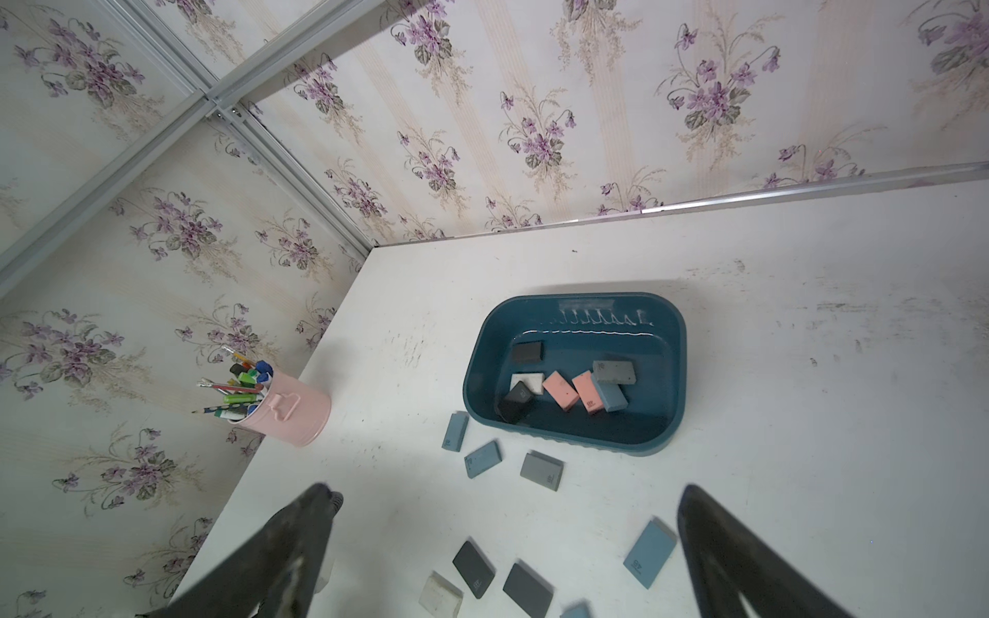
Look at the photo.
Depth-wise, along the approach, the light blue eraser located at <482, 460> lies in front of the fingers by 241 mm.
The lateral move that lines the hand up with the light blue eraser located at <482, 460> is 21 mm to the left.
In the gripper's frame, the dark eraser located at <475, 571> sits relative to its pointing line, up or down, at 307 mm down.
